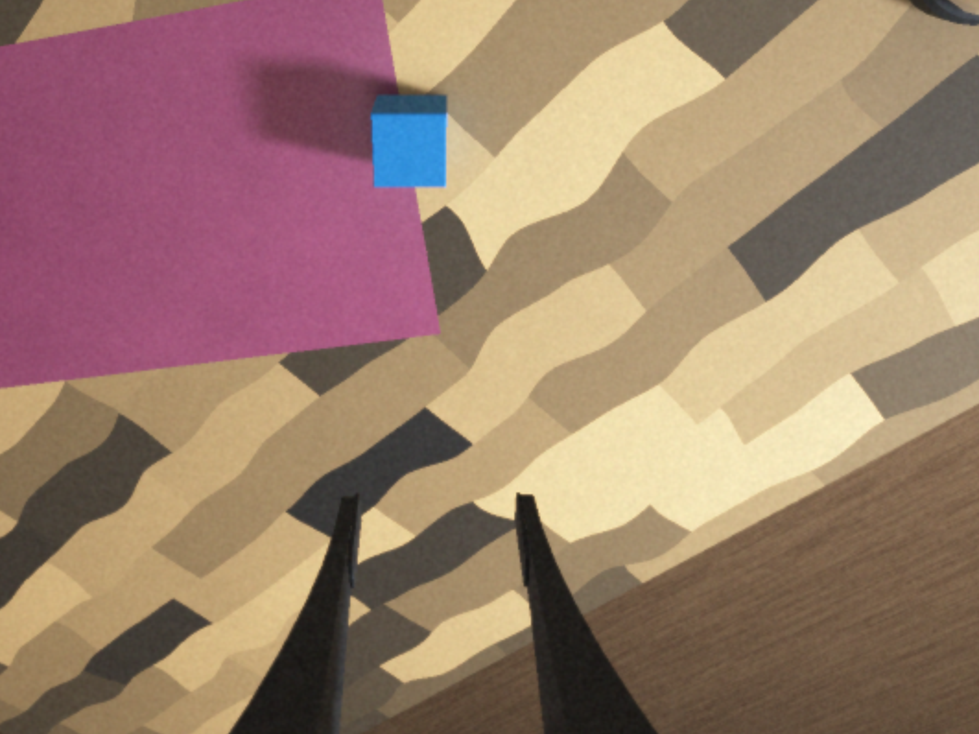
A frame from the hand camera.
Query: camera to the block distance pls
Result: 40.5 cm
Query: In the left-right direction, how far is the block from the fingers?
Result: left 1.2 cm
Query: In order to align with pixel (137, 152), should the arm translate left or right?
Result: left
Query: how far left or right do the fingers have to go to be in line with pixel (625, 388)
Result: right 14.6 cm
